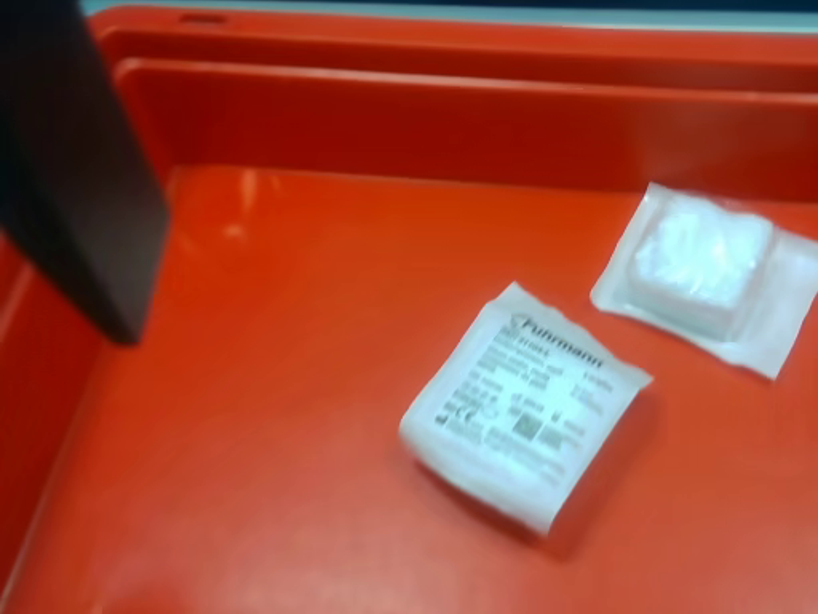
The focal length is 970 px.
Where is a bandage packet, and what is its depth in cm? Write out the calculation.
Location: (528, 398)
Opposite edges: (449, 360), (593, 458)
Size in the image = √((593 − 449)² + (458 − 360)²) = 174 px
Physical size ≈ 6.9 cm
Distance from the camera = focal length × physical size ÷ size in the image = 970 × 6.9 ÷ 174 = 38.5 cm
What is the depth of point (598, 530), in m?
0.370
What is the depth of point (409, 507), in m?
0.378
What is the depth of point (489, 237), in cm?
44.4
